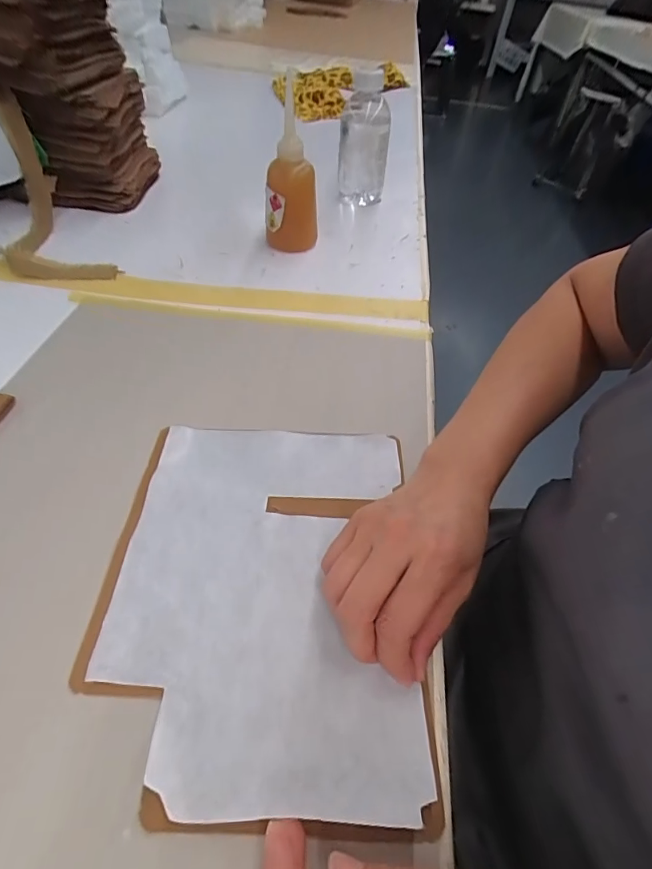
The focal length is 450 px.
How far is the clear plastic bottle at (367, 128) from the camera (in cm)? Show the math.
Edge pixels: (368, 68), (360, 206)
Physical size ≈ 19.3 cm
Size in pixels = √((368 - 360)² + (206 - 68)²) = 138 px
Distance = focal length · physical size / size in pixels = 450 · 19.3 / 138 = 62.9 cm
